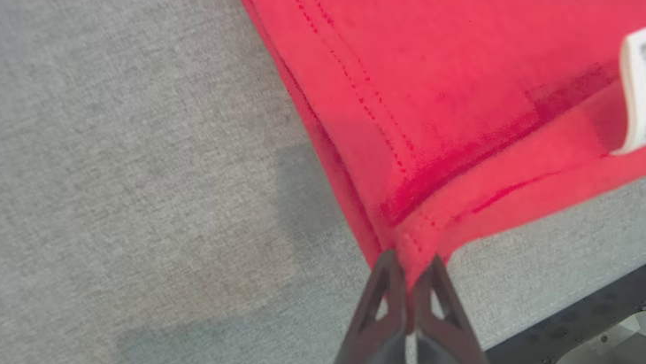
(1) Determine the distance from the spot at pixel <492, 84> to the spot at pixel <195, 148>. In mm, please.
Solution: Looks like 113mm.
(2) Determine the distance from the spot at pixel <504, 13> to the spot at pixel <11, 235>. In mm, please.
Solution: Looks like 195mm.
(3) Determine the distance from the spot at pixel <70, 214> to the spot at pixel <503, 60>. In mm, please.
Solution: Looks like 167mm.
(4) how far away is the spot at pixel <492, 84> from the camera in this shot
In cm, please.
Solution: Its depth is about 16.2cm.
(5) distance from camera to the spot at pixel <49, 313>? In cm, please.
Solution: Close to 17.8cm.
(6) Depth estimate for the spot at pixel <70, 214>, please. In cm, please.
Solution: The camera is 17.4cm from the spot at pixel <70, 214>.
